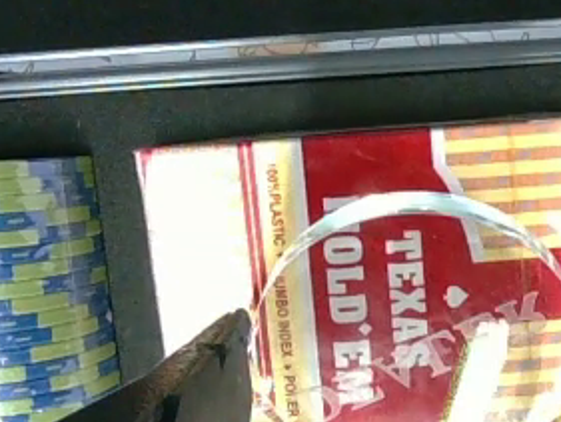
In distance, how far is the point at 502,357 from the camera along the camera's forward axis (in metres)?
0.140

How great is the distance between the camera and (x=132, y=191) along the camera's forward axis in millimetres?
170

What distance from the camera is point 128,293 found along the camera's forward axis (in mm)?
173

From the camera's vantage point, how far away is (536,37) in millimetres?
154

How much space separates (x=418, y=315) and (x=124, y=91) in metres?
0.075

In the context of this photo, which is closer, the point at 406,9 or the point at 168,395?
the point at 168,395

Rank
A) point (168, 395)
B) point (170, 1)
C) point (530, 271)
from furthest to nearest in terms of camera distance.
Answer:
point (170, 1) > point (530, 271) > point (168, 395)

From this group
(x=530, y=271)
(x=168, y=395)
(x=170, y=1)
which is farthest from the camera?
(x=170, y=1)

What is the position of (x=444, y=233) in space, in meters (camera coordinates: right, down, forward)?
(0.028, 0.004, 0.134)

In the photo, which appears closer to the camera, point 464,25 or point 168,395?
point 168,395

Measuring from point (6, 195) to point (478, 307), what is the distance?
91 millimetres

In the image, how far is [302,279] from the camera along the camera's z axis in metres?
0.142

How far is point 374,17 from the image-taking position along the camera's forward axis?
151 millimetres

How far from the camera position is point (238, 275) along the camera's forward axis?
0.527 ft

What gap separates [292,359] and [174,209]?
38 millimetres

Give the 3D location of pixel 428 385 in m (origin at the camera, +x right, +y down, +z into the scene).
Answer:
(0.028, 0.033, 0.144)

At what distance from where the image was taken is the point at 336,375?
0.148 metres

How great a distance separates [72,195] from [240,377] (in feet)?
0.183

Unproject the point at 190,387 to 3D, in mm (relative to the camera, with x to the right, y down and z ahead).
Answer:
(-12, 24, 110)

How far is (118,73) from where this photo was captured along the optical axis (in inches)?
6.54

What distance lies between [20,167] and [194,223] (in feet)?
0.110
